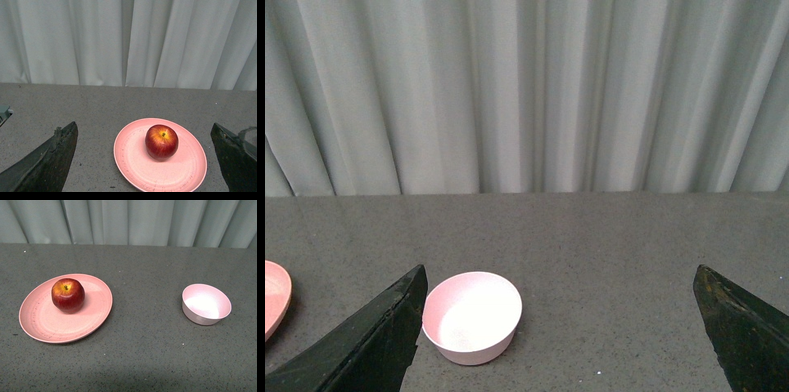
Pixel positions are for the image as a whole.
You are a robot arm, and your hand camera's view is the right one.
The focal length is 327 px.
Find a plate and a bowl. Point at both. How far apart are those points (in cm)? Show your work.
Plate: at (273, 303), depth ≈ 44.5 cm
Bowl: at (471, 317), depth ≈ 43.9 cm
Gap across the image ≈ 27.4 cm
Depth gap = 44.5 - 43.9 = 0.6 cm
Distance = sqrt(gap across the image^2 + depth gap^2) = sqrt(27.4^2 + 0.6^2) = 27.4 cm
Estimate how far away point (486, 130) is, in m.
0.69
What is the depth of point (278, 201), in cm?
68.7
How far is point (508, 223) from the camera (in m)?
0.63
